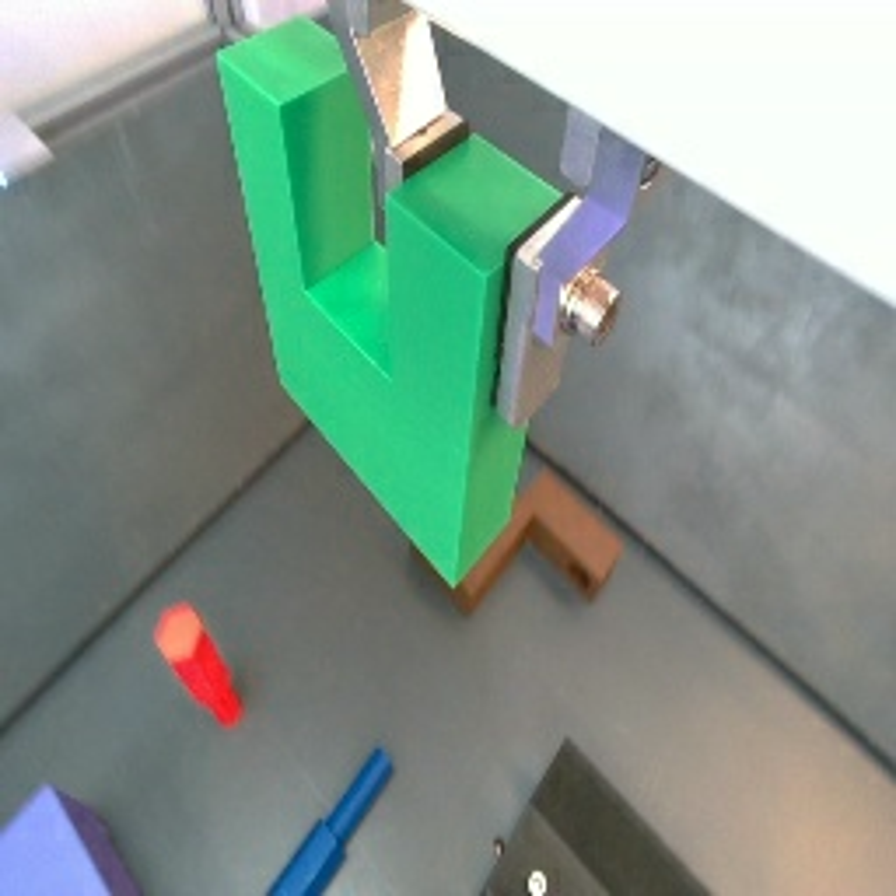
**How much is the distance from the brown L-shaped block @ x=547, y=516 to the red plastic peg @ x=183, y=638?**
24.8 cm

